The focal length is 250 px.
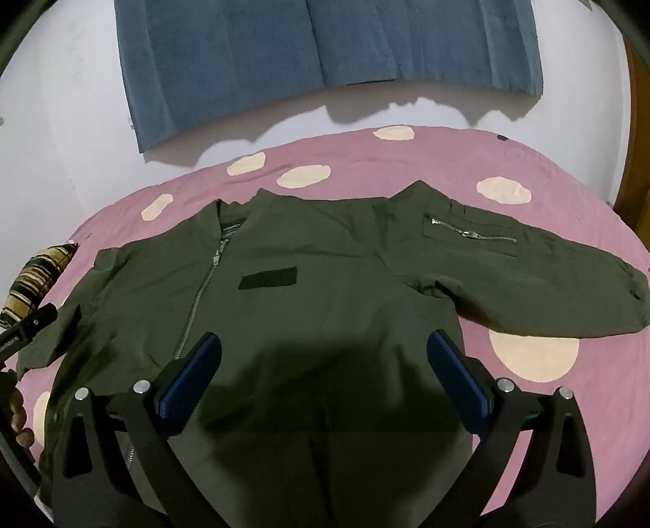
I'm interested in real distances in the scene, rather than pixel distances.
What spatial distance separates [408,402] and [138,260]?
1.458ft

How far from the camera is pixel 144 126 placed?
0.606 metres

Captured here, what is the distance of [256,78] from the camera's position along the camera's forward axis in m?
0.557

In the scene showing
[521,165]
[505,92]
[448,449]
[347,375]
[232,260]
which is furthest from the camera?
[505,92]

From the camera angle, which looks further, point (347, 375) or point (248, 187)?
point (248, 187)

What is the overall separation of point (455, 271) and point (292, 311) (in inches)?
5.93

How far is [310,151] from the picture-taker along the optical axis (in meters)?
0.541

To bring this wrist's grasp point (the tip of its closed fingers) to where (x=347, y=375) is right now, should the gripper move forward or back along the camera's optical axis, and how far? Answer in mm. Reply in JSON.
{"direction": "forward", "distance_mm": 39}

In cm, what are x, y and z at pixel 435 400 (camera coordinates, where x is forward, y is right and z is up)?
(13.6, 7.2, -9.0)

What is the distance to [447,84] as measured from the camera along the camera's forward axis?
0.624 meters

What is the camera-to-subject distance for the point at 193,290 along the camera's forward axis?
0.909 ft

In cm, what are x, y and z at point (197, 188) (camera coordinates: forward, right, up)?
(53.1, -31.0, 18.0)

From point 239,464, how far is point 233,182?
51.7 cm

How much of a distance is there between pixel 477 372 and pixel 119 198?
1.288 metres

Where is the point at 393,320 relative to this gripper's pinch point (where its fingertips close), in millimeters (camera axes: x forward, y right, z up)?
(58, 51, -8)

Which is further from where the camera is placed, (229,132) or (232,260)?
(229,132)

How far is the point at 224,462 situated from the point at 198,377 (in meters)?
0.103

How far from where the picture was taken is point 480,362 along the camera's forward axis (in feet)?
0.258

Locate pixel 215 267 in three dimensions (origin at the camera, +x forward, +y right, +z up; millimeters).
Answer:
(303, -144, -6)

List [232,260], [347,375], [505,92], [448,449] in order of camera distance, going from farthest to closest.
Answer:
[505,92], [232,260], [347,375], [448,449]

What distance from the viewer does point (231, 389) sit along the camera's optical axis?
17.5cm

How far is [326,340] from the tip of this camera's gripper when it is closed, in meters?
0.071

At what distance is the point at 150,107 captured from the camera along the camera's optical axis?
0.552m

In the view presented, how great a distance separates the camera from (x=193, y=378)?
0.079 meters

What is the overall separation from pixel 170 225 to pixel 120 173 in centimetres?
71.5

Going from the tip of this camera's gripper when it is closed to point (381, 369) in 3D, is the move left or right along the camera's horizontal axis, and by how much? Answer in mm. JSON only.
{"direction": "right", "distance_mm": 38}

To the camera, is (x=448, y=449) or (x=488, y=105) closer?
(x=448, y=449)
